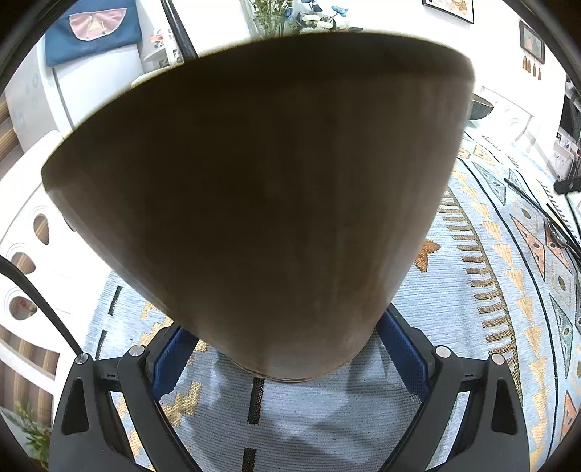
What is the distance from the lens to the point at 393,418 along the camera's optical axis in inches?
3.32

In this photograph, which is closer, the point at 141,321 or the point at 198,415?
the point at 198,415

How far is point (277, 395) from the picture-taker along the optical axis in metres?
0.10

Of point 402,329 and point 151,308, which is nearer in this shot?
point 402,329

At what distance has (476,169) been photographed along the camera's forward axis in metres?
0.22

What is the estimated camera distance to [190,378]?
0.11 metres

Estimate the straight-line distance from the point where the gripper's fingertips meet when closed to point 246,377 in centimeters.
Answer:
5.0

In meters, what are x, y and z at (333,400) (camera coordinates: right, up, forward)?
(0.022, -0.080, 0.096)

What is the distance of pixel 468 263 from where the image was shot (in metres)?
0.14

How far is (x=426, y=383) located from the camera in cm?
6.3

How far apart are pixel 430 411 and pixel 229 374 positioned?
101 millimetres

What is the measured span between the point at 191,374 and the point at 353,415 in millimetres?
93

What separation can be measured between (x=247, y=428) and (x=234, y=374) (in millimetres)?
33

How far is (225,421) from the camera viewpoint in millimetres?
90

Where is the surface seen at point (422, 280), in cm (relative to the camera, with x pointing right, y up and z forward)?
(9.2, -2.4, 13.6)

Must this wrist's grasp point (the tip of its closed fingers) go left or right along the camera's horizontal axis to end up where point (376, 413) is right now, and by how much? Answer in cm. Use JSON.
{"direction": "right", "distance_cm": 4.5}

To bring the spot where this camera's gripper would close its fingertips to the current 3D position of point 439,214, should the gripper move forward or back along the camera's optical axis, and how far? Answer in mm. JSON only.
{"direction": "forward", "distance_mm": 42}

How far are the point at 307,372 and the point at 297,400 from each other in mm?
18

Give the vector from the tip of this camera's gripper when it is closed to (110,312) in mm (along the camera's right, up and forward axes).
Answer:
(-150, -21, 9)

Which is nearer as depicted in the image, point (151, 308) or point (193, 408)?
point (193, 408)

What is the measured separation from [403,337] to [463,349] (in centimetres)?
6.5

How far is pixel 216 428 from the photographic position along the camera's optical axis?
0.09 metres

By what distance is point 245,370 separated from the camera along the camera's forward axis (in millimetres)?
108

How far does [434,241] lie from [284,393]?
15.3 cm

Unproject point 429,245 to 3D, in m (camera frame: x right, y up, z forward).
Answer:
(0.109, 0.000, 0.153)
